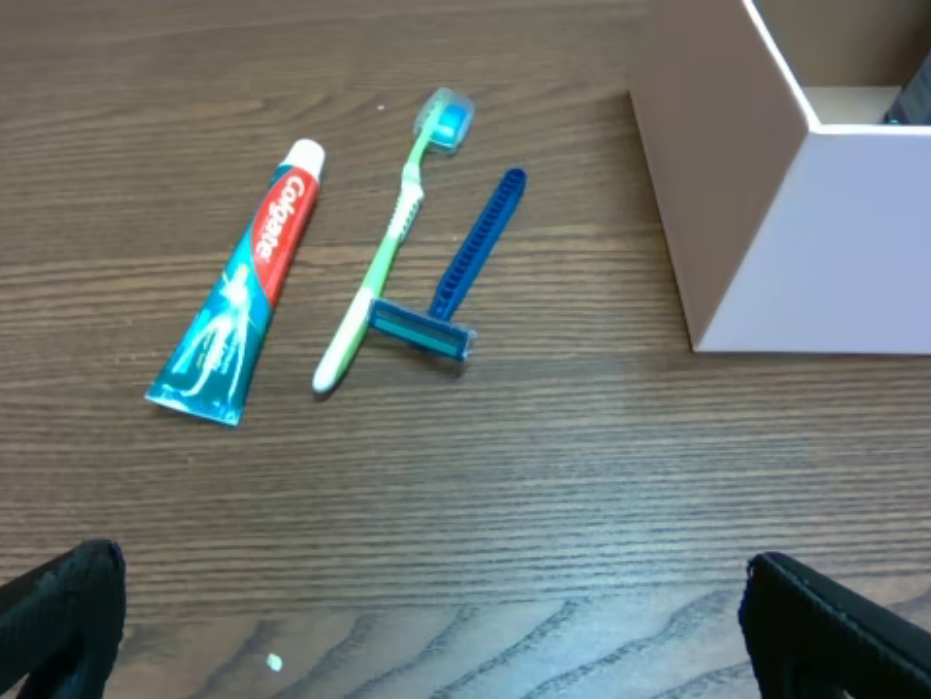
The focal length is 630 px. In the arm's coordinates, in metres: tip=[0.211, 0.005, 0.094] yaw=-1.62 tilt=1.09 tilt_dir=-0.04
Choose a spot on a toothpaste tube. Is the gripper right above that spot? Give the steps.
Toothpaste tube: at (200, 385)
Where the gripper would land: (442, 687)
Gap right in the image ≈ -0.090 m
Gap up in the image ≈ 0.098 m
Image right, in the arm's axes = (cos(yaw), sin(yaw)) = (cos(-1.62), sin(-1.62)) = (-0.049, -0.999)
Image up, in the arm's axes = (-sin(yaw), cos(yaw)) = (0.999, -0.049)
Move = gap right × image right + gap up × image up = -0.090 × (-0.049, -0.999) + 0.098 × (0.999, -0.049) = (0.102, 0.085) m
Goal = tip + move = (0.211, 0.005) + (0.102, 0.085) = (0.313, 0.090) m
Distance to move = √(0.102² + 0.085²) = 0.133 m
Lined up (within 0.02 m)? 0.133 ≥ 0.02, so no
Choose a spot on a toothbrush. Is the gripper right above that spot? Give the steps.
Toothbrush: at (447, 115)
Where the gripper would land: (442, 687)
Gap right in the image ≈ 0.001 m
Gap up in the image ≈ 0.265 m
Image right, in the arm's axes = (cos(yaw), sin(yaw)) = (cos(-1.62), sin(-1.62)) = (-0.049, -0.999)
Image up, in the arm's axes = (-sin(yaw), cos(yaw)) = (0.999, -0.049)
Move = gap right × image right + gap up × image up = 0.001 × (-0.049, -0.999) + 0.265 × (0.999, -0.049) = (0.265, -0.014) m
Goal = tip + move = (0.211, 0.005) + (0.265, -0.014) = (0.476, -0.009) m
Distance to move = √(0.265² + (-0.014)²) = 0.265 m
Lined up (within 0.02 m)? 0.265 ≥ 0.02, so no
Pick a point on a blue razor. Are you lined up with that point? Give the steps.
Blue razor: at (425, 329)
Where the gripper would land: (442, 687)
Gap right in the image ≈ -0.007 m
Gap up in the image ≈ 0.120 m
Image right, in the arm's axes = (cos(yaw), sin(yaw)) = (cos(-1.62), sin(-1.62)) = (-0.049, -0.999)
Image up, in the arm's axes = (-sin(yaw), cos(yaw)) = (0.999, -0.049)
Move = gap right × image right + gap up × image up = -0.007 × (-0.049, -0.999) + 0.120 × (0.999, -0.049) = (0.120, 0.001) m
Goal = tip + move = (0.211, 0.005) + (0.120, 0.001) = (0.331, 0.006) m
Distance to move = √(0.120² + 0.001²) = 0.120 m
Lined up (within 0.02 m)? 0.120 ≥ 0.02, so no
